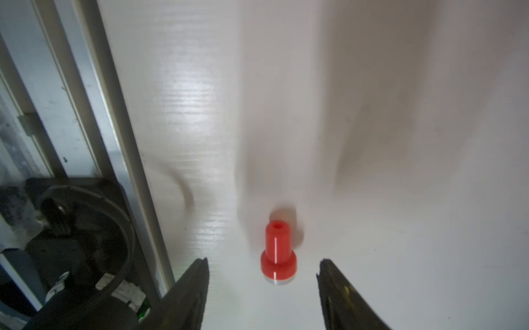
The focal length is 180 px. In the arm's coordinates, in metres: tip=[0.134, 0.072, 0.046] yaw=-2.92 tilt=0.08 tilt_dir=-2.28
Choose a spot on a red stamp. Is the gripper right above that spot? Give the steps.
Red stamp: at (277, 246)
Going straight down, the gripper lands at: (260, 215)
Gap right in the image ≈ 0.010 m
Gap up in the image ≈ -0.011 m
Image right, in the arm's axes = (cos(yaw), sin(yaw)) = (cos(-2.92), sin(-2.92)) = (-0.976, -0.220)
Image up, in the arm's axes = (-sin(yaw), cos(yaw)) = (0.220, -0.976)
Move = gap right × image right + gap up × image up = 0.010 × (-0.976, -0.220) + (-0.011) × (0.220, -0.976) = (-0.012, 0.009) m
Goal = tip + move = (0.134, 0.072) + (-0.012, 0.009) = (0.122, 0.081) m
Distance to move = √((-0.012)² + 0.009²) = 0.015 m
Lined up (within 0.02 m)? 0.015 < 0.02, so yes
